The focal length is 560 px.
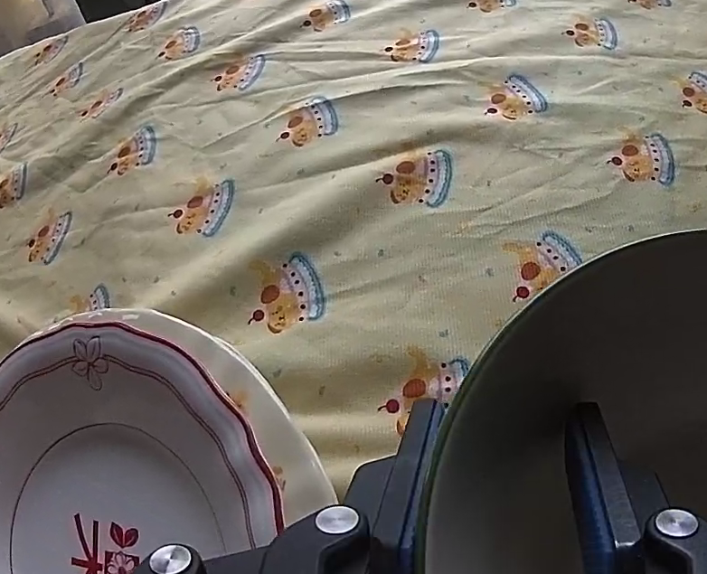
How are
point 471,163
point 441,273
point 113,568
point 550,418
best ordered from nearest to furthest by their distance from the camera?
point 550,418 → point 113,568 → point 441,273 → point 471,163

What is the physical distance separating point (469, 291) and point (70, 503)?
0.20 m

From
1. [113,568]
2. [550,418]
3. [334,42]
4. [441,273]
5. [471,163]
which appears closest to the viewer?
[550,418]

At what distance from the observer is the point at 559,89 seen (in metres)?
0.29

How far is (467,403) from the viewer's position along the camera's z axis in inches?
3.81

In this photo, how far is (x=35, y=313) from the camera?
0.942ft

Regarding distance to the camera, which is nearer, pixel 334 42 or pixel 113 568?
pixel 113 568

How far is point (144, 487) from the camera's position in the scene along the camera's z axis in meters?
0.20

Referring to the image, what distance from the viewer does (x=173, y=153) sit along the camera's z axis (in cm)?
32.6

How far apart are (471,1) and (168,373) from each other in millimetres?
317

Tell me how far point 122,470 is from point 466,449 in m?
0.16

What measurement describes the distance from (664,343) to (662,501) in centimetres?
4.6

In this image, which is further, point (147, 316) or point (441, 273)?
point (441, 273)

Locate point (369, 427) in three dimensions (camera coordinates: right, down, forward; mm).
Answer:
(5, 55, 217)

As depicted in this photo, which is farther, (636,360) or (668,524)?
(636,360)

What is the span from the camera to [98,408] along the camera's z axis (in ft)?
0.68

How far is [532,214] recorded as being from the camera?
0.828 feet

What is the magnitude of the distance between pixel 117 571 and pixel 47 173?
10.81 inches

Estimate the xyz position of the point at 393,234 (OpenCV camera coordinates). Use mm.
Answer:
(19, -25, 262)

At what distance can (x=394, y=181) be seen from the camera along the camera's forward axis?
277mm

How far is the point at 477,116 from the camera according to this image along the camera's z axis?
0.29 m

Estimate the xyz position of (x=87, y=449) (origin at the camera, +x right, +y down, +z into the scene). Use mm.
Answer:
(-116, 66, 209)

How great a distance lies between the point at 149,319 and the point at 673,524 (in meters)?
0.19
